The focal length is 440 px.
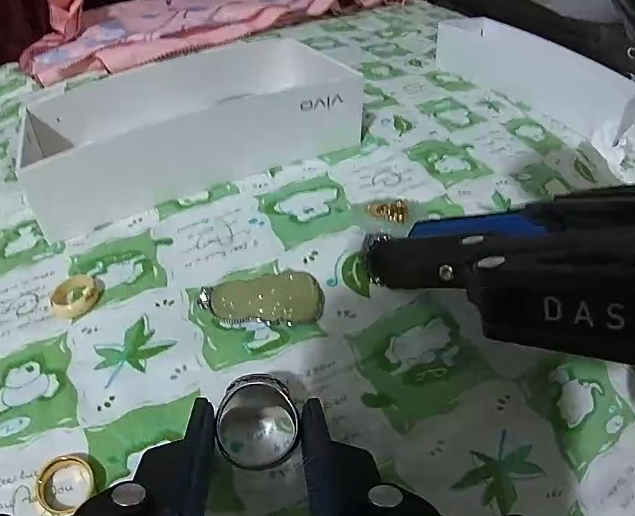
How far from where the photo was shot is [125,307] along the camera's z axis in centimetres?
16.2

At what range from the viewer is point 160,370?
0.141 m

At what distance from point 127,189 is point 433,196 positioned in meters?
0.151

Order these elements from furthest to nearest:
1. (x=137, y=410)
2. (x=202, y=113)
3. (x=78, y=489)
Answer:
(x=202, y=113)
(x=137, y=410)
(x=78, y=489)

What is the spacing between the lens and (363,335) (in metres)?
0.155

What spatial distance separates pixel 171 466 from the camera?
8.3cm

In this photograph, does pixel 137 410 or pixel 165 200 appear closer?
pixel 137 410

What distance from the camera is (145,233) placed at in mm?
197

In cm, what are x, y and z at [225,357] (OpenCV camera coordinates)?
(-3.1, 3.4, 14.7)

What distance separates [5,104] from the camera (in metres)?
0.349

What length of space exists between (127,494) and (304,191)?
172 mm

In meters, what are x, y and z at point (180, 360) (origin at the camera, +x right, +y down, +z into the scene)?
(-0.047, 0.035, 0.144)

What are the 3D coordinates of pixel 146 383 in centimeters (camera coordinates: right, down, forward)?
(-5.7, 4.2, 13.7)

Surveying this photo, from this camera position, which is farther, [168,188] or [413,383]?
[168,188]

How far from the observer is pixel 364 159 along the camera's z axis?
24.5cm

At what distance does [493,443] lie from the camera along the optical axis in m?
0.123

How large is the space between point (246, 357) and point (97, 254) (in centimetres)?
9.3

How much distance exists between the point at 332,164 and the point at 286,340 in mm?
121

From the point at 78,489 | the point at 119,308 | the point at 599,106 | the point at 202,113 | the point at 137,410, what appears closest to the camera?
the point at 78,489

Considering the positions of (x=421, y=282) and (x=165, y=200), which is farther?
(x=165, y=200)

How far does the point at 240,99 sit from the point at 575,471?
0.207 meters

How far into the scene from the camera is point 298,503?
10.9 centimetres

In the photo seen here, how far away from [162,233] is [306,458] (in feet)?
0.449
